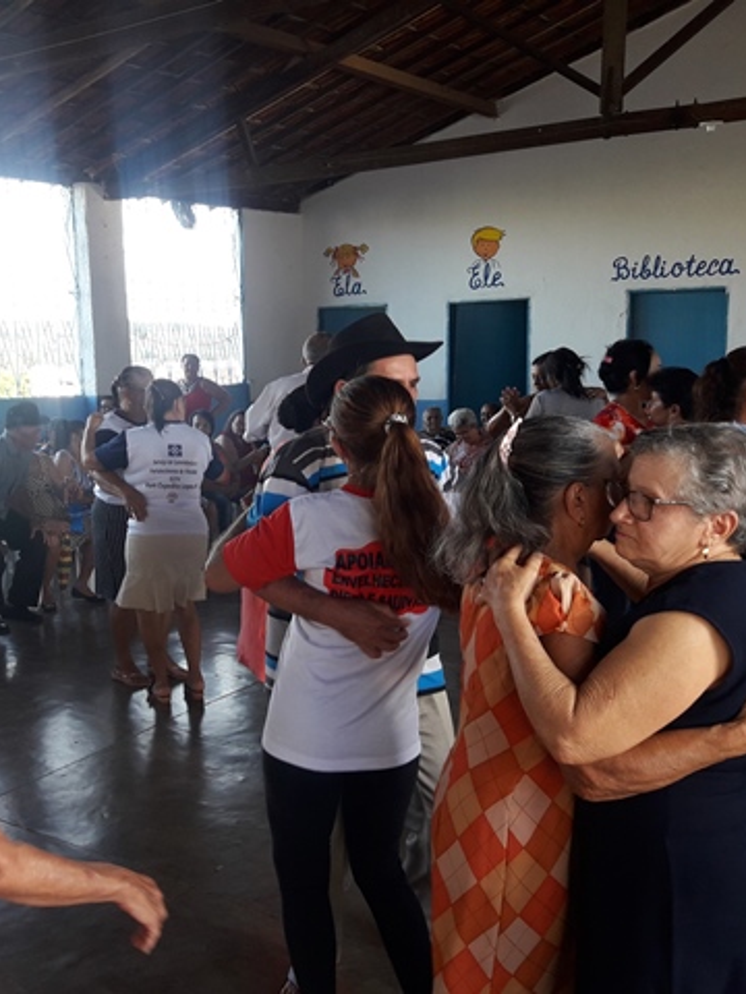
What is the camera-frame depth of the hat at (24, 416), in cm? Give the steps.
Edge pixels: (4, 421), (44, 421)
True span across the line of sight ~ 24.0 cm
Span in pixels = 44 - 4 = 40 px
Focal length ~ 1070 px
Depth = focal length * true span / span in pixels = 1070 * 24.0 / 40 = 642.0 cm
